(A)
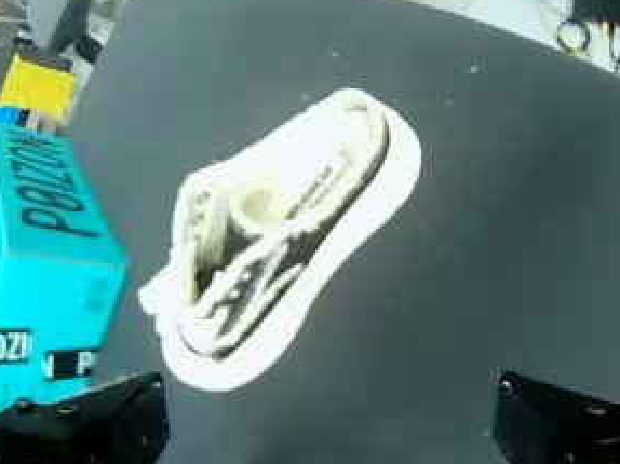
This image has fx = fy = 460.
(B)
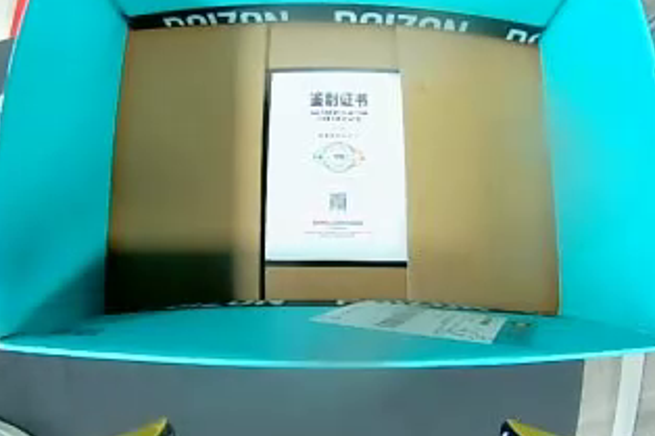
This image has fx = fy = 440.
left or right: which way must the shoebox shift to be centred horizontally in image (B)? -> right
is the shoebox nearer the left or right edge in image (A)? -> left
